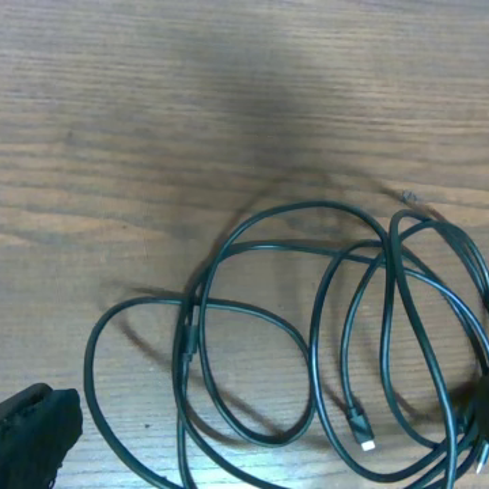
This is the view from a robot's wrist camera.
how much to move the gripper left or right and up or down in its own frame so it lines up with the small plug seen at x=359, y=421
53 millimeters right, then 151 millimeters down
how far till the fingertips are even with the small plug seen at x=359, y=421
130 millimeters
